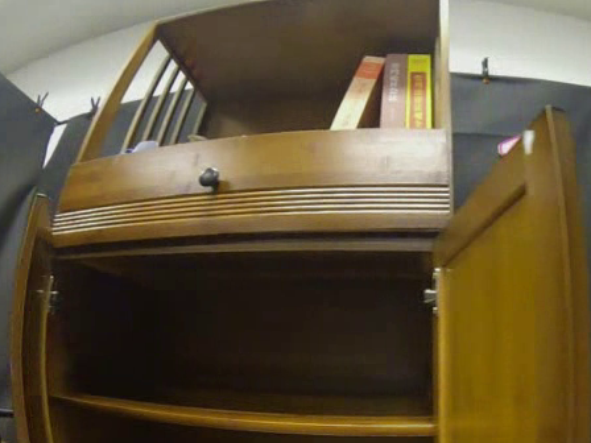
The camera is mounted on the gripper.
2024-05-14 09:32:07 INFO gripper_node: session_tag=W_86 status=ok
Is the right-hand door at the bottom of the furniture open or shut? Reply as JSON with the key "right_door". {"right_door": "open"}
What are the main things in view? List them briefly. Wooden cabinet, books, dark curtains, pale wall
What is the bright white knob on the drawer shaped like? The knob is black, not white; it's rounded.
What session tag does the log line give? The session tag in the log line is W_86.
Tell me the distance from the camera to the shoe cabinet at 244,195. 524 mm from the camera.
